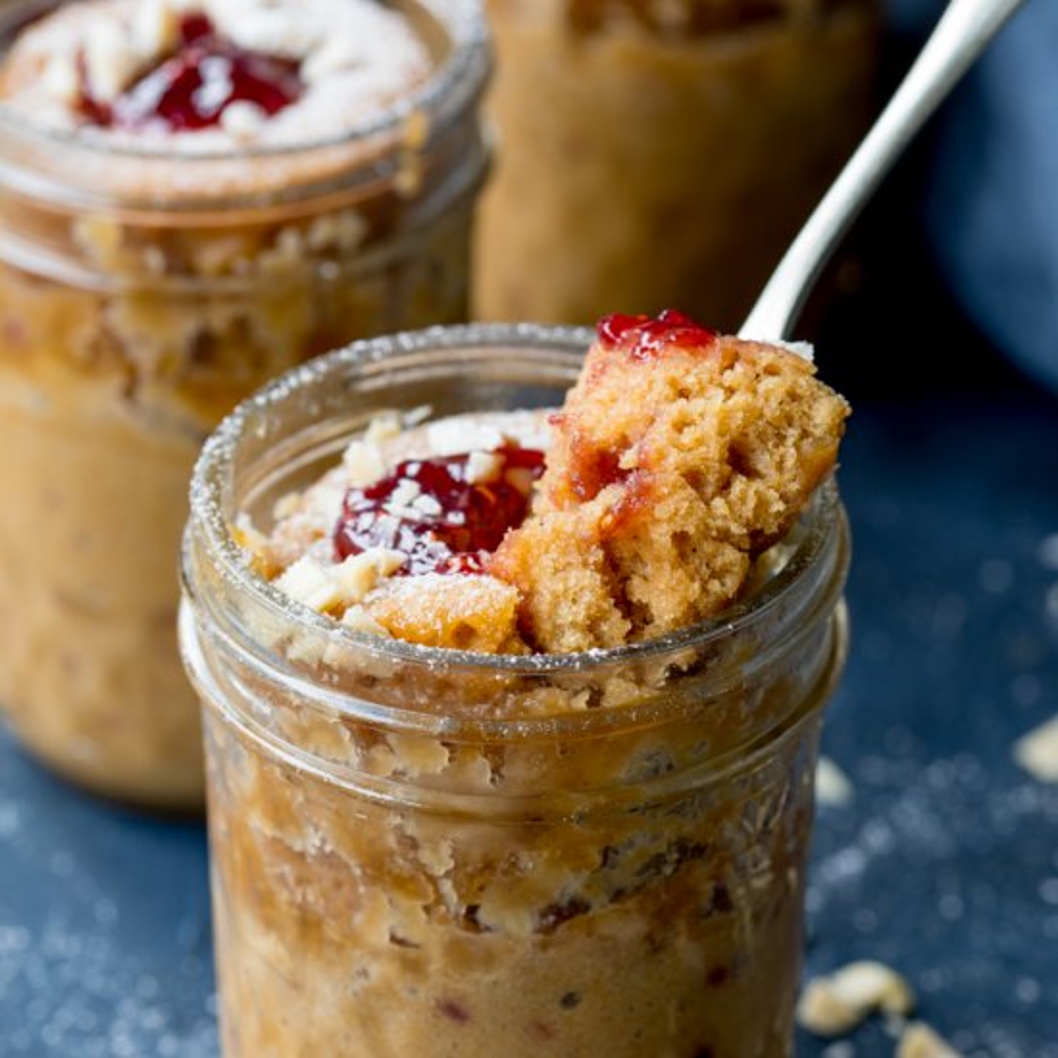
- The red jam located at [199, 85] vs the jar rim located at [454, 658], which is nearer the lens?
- the jar rim
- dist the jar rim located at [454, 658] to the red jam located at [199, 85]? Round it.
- 13 centimetres
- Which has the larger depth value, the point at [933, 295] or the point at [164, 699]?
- the point at [933, 295]
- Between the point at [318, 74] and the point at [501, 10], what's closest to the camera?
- the point at [318, 74]
